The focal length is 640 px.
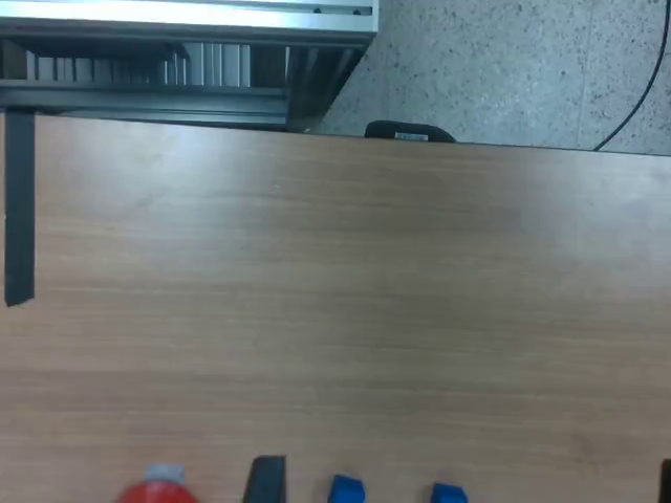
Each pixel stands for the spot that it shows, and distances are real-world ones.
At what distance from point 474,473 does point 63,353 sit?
376 mm

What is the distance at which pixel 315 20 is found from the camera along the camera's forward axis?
0.485 m

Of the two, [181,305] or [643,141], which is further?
[643,141]

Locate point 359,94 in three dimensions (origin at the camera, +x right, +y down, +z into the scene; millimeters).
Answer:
(48, -311, 1256)

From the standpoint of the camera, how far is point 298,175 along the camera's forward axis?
547 millimetres

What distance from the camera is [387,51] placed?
1.253 meters

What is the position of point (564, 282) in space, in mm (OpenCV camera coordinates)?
(207, 26, 580)

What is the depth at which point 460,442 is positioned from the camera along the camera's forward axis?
583 mm

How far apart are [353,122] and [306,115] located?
1.100ft

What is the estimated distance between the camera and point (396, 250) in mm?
562

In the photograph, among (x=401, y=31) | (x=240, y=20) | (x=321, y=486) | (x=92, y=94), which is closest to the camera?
(x=240, y=20)

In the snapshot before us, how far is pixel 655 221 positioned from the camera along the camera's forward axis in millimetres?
583

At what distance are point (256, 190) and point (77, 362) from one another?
0.687 feet

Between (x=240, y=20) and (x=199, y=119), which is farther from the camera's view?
(x=199, y=119)

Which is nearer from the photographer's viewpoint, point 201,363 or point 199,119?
point 201,363

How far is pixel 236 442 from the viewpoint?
564 millimetres

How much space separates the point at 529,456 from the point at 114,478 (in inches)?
14.54

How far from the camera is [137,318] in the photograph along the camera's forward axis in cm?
54.6

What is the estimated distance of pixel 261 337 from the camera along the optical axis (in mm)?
558

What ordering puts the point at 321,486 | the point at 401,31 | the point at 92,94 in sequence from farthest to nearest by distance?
the point at 401,31 → the point at 92,94 → the point at 321,486

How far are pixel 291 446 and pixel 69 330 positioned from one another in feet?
0.704

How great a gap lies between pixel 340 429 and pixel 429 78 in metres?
0.876

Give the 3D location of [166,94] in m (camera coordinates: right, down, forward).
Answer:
(-0.282, -0.266, 1.079)
